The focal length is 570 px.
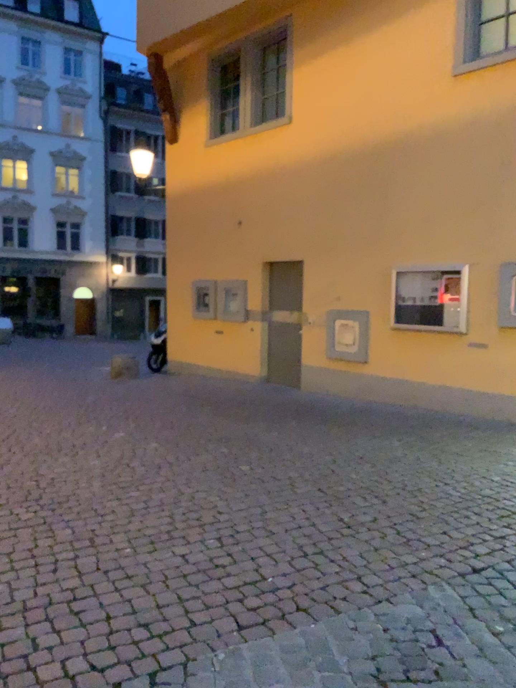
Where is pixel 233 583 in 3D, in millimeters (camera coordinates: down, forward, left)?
(1195, 2783, 112)

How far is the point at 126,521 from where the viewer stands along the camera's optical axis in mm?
3506

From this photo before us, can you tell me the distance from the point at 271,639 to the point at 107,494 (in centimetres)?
196

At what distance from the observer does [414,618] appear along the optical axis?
2.50 metres

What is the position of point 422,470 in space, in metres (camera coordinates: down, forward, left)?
(1.08, 4.65, -1.33)

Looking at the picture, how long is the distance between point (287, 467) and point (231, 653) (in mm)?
2505

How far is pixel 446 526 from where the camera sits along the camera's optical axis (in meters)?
3.52

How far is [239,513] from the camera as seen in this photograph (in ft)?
12.1

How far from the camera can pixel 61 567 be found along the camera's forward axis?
291cm

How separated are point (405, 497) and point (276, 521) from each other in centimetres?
103

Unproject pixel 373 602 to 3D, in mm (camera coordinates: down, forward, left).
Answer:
(1215, 2629, -534)

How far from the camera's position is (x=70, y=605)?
2.56 m

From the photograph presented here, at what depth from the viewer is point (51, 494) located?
393 centimetres

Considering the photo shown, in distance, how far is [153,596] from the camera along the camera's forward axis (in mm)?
2643

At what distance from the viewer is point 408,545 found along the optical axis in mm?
3242
